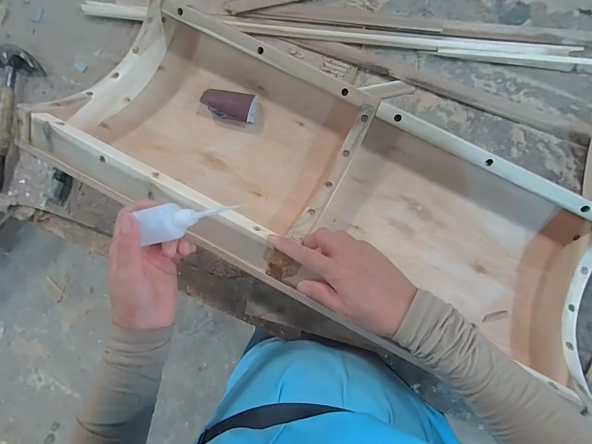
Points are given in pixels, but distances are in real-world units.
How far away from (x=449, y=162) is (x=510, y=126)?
0.129 metres

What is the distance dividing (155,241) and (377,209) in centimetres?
30.0

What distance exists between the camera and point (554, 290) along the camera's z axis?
15.70 inches

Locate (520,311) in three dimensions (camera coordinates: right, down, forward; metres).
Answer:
(0.316, 0.126, 0.417)

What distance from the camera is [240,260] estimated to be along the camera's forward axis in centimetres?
34.8

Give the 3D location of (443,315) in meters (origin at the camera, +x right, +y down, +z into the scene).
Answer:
(0.131, 0.084, 0.267)

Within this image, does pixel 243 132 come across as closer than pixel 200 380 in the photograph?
Yes

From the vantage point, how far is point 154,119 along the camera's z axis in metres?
0.485

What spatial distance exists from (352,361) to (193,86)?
46.9cm

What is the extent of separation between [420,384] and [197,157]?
0.462 metres

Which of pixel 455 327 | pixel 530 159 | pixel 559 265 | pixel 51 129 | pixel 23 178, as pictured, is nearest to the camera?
pixel 455 327

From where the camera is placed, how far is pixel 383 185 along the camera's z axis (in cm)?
45.4

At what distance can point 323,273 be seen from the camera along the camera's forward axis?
305mm

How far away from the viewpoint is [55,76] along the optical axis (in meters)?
0.540

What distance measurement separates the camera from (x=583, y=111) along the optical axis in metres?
0.458

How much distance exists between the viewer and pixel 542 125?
0.462m

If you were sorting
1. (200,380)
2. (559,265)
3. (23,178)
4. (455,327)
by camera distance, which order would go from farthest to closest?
(200,380) → (23,178) → (559,265) → (455,327)

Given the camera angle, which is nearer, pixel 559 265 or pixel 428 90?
pixel 559 265

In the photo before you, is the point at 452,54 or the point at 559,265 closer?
the point at 559,265

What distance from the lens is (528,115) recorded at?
1.526ft

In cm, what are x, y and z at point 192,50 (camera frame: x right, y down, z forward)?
(-16.4, -27.3, 50.2)

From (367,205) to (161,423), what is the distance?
4.276 feet

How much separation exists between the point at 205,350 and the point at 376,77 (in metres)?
1.216
